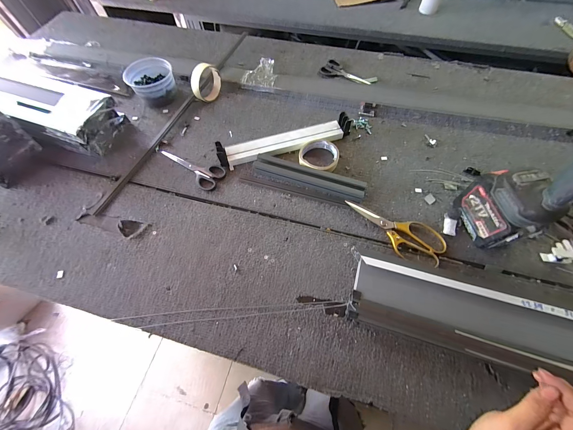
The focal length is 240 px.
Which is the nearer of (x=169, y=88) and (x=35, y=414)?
(x=169, y=88)

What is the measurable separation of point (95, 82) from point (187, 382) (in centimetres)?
145.1

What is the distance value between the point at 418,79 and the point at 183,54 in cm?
72.5

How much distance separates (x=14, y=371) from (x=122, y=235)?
5.928ft

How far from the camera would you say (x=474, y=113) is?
0.637 m

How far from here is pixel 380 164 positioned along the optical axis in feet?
1.815

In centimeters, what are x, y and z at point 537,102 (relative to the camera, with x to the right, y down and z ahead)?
(67.8, -30.2, 65.4)

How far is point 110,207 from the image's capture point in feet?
1.710

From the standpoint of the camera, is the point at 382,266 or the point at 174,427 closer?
the point at 382,266

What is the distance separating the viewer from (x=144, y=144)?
0.599 m

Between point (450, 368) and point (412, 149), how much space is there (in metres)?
0.442

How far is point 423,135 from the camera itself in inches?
23.35

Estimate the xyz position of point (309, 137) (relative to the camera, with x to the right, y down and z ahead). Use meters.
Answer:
(0.055, -0.184, 0.573)

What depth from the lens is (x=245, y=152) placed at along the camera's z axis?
1.810ft

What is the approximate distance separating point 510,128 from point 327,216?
1.760ft

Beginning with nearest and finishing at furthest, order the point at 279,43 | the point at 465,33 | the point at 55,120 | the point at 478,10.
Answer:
1. the point at 55,120
2. the point at 279,43
3. the point at 465,33
4. the point at 478,10

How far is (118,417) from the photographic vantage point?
1290 mm

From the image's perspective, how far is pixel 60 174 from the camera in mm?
573

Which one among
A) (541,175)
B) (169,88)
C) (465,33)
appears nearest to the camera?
(541,175)

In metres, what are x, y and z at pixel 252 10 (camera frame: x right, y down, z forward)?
(-0.171, -1.023, 1.213)

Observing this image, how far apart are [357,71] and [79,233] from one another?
82.1cm

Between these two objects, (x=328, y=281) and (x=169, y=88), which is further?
(x=169, y=88)

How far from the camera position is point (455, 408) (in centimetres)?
35.4
